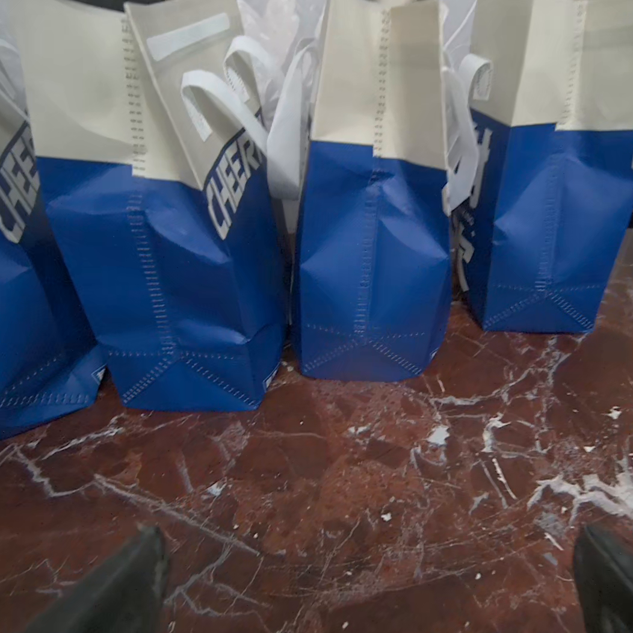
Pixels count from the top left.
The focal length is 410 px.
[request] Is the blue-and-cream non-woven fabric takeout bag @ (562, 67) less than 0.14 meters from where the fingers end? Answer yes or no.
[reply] No.
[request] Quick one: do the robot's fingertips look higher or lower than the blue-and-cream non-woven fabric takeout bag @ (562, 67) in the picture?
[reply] Lower.
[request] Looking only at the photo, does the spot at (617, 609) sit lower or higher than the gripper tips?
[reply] Lower.
